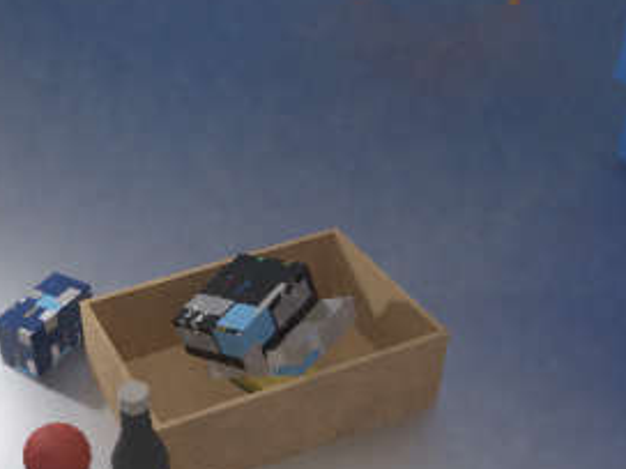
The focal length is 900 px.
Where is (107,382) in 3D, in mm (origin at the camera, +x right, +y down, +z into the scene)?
(-258, 186, 1105)

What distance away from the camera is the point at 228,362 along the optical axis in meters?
1.081

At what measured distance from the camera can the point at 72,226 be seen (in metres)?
1.493

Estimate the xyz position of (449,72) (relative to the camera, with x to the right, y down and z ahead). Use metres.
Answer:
(0.279, -0.335, 2.037)

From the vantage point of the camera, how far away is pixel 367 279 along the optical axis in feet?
4.053

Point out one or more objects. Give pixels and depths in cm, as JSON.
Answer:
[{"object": "box", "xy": [247, 311], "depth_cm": 106.9}]

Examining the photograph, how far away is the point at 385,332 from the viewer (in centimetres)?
122.6

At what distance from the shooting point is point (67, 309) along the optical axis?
1195mm

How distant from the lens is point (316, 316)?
123.9cm

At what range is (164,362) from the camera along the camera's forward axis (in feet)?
3.975

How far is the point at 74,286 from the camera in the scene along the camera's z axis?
1.225m

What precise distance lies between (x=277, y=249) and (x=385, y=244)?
28.4 cm
